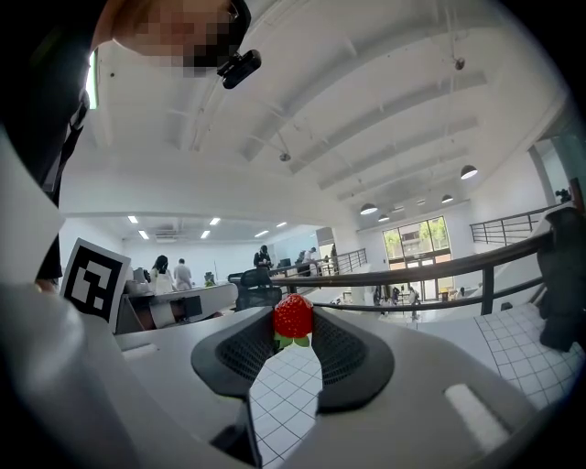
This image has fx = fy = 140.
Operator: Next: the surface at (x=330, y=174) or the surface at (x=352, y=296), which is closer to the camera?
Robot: The surface at (x=330, y=174)
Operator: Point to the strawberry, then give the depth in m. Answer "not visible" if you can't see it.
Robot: (x=294, y=315), 0.09 m
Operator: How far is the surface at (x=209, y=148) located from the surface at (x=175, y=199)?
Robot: 1.24 m
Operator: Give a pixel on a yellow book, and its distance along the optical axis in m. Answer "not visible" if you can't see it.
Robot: not visible
